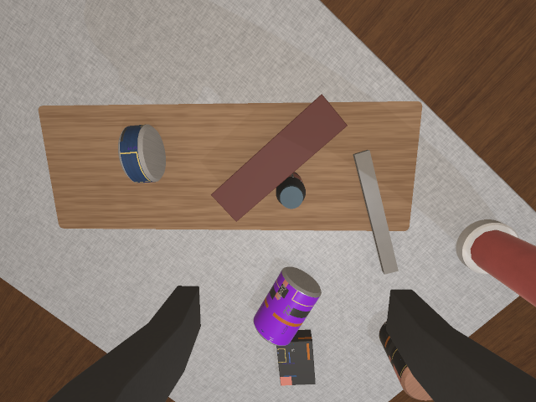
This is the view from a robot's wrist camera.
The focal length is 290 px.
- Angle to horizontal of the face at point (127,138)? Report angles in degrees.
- 35 deg
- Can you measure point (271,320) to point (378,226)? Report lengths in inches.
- 9 inches
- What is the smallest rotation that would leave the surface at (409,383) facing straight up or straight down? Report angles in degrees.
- 2 deg
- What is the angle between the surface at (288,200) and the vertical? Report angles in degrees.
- 90 deg
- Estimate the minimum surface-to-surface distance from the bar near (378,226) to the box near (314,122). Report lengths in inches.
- 2 inches
